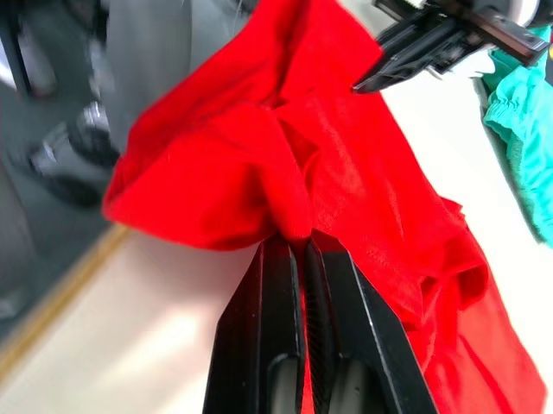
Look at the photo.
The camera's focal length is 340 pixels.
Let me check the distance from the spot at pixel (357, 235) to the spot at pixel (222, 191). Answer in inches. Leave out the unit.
2.5
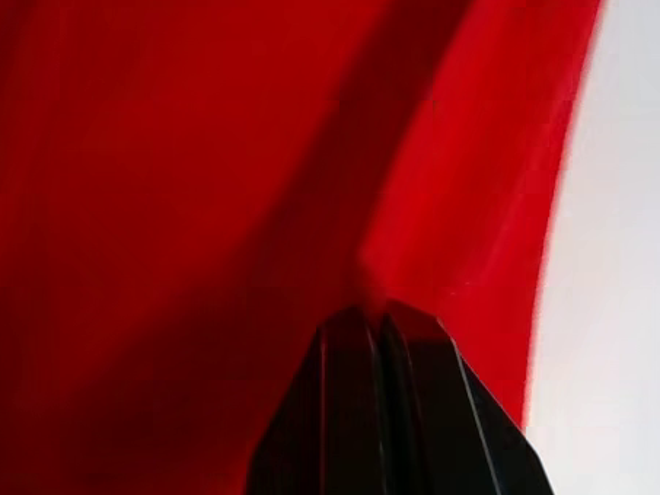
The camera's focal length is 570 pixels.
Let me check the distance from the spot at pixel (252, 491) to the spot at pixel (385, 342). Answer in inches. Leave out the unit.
1.0
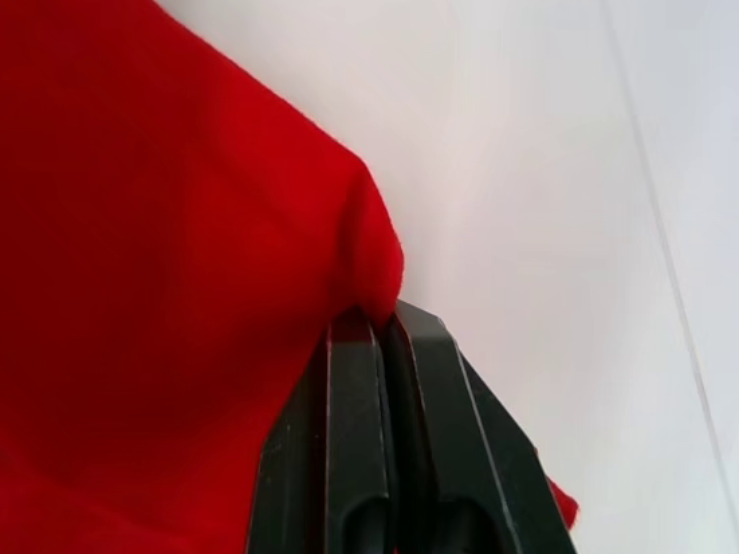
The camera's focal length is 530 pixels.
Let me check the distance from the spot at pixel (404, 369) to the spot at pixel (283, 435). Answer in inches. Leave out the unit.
0.7
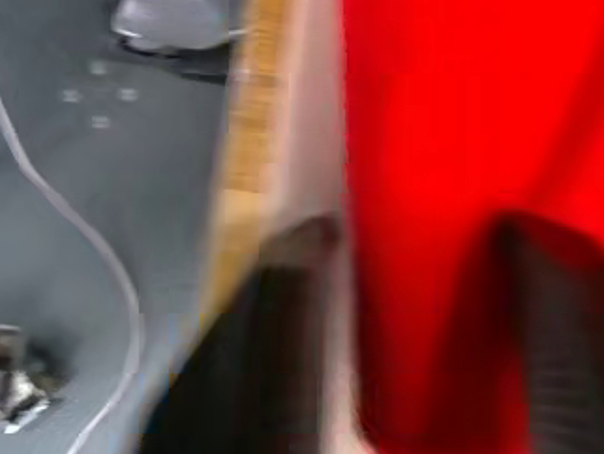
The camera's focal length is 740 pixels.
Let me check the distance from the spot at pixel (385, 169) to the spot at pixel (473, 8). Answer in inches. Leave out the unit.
1.0
